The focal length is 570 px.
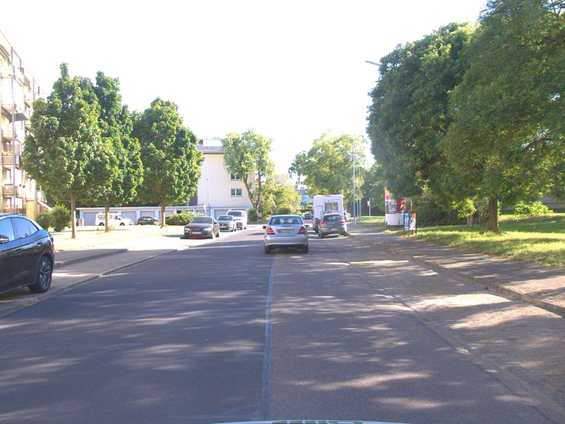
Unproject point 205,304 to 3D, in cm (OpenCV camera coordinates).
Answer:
(-132, 151, 985)

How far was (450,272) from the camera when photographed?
1392cm

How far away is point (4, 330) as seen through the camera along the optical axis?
27.4 feet

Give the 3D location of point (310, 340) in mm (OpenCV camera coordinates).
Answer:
(340, 1502, 6993)

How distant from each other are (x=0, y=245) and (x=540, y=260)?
40.1 feet

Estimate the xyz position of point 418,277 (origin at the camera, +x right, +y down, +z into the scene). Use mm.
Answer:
(3222, 1472, 13508)

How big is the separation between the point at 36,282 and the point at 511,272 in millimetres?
10228

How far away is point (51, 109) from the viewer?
99.8 feet

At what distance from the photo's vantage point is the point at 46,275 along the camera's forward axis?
12.2 metres

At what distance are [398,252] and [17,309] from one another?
1337 cm

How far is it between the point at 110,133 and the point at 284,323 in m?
37.0

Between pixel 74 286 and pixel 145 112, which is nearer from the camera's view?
pixel 74 286

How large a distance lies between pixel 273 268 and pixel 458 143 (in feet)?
21.7

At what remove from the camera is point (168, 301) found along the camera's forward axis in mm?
10317

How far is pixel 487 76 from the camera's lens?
656 inches

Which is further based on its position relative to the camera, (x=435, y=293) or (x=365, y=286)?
(x=365, y=286)

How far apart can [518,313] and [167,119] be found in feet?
149

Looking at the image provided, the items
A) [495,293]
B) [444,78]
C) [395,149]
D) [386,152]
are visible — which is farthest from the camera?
[386,152]

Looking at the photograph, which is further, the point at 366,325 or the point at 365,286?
the point at 365,286

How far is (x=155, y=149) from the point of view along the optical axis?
49.8m

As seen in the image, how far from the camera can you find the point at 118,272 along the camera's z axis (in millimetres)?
16935

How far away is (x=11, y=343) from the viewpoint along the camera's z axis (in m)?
7.32

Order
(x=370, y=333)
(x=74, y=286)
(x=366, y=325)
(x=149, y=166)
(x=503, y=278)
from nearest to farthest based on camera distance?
(x=370, y=333), (x=366, y=325), (x=503, y=278), (x=74, y=286), (x=149, y=166)
